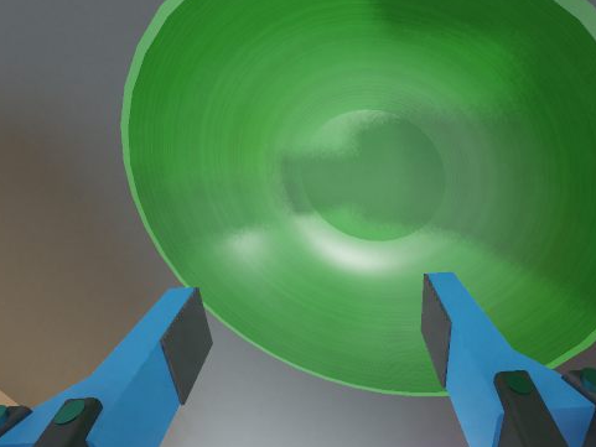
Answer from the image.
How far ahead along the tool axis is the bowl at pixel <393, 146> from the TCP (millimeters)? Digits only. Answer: 61
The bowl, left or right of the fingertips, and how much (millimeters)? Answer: right: 36
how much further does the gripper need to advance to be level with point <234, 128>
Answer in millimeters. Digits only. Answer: 66
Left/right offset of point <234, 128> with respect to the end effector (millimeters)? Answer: left: 40
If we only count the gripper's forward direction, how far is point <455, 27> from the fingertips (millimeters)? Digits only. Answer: 23
